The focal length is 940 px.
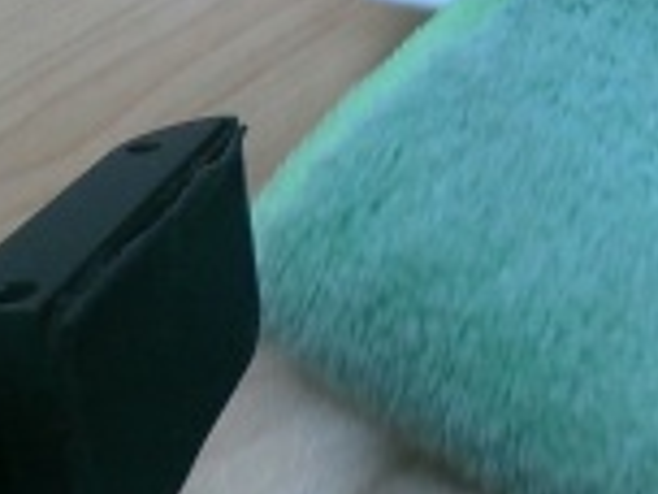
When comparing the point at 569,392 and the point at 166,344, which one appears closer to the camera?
the point at 166,344

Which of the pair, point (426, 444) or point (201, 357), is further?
point (426, 444)

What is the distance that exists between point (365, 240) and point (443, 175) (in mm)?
17

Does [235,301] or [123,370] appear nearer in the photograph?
[123,370]

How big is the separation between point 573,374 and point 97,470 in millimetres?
80

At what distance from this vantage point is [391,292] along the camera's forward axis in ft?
0.485

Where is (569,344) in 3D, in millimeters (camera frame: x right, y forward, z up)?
(37, 141, -15)

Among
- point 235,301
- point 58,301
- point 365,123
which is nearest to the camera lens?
point 58,301

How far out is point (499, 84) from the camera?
0.524 ft

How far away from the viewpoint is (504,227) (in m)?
0.150

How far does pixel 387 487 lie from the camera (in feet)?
0.468

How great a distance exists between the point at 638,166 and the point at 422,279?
0.134 ft

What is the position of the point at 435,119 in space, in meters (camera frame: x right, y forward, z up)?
(0.018, 0.158, 0.022)

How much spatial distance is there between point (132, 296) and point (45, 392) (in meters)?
0.011

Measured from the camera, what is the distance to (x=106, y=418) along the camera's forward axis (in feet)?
0.265

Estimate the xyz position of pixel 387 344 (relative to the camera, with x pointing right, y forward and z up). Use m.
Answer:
(0.009, 0.145, -0.015)

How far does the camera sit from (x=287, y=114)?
17.2 centimetres

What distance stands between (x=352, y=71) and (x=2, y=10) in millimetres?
69

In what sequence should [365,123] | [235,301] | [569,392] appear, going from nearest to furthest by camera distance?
1. [235,301]
2. [569,392]
3. [365,123]

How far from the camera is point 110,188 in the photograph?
0.092 m

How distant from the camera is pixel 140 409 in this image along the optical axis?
0.085m

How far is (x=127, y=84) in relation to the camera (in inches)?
7.17

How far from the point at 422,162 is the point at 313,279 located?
1.03 inches
